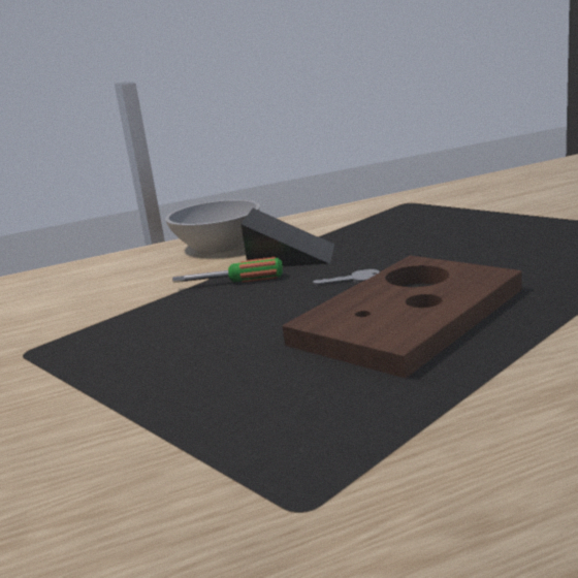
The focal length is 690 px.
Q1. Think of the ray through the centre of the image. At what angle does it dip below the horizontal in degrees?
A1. 20 degrees

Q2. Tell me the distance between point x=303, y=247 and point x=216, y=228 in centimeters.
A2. 8.7cm

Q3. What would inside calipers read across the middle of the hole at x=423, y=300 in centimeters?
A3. 2.4cm

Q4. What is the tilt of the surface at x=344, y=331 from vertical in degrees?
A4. 90 degrees

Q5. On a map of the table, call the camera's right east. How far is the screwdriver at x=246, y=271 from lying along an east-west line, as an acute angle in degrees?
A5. 1 degree

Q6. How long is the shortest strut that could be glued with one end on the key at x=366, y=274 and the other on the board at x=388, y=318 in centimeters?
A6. 1.3cm

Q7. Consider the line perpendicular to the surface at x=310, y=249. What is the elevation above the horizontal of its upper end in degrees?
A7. 61 degrees

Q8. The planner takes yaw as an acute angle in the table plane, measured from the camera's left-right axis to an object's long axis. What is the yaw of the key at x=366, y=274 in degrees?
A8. 3 degrees

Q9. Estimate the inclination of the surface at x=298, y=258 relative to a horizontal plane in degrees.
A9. 90 degrees

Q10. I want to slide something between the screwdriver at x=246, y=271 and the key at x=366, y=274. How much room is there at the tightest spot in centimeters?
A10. 3.3cm

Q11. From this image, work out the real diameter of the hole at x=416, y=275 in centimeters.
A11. 4.5cm

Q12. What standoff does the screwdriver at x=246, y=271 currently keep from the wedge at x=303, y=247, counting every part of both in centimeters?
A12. 1.8cm

